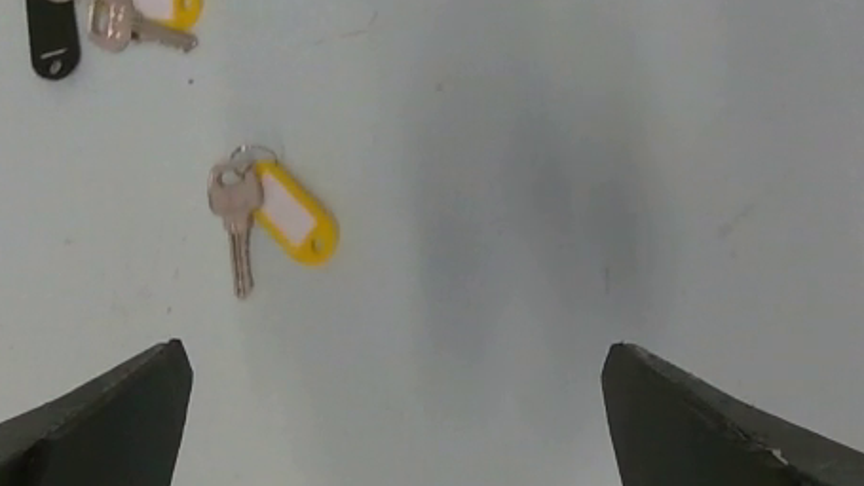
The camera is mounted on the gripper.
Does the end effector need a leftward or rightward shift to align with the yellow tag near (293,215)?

left

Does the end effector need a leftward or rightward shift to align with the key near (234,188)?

left

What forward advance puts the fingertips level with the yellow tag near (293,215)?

12.6cm

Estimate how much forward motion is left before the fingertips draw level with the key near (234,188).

14.0cm

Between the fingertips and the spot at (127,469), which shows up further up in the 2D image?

the fingertips

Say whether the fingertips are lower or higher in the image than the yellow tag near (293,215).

lower

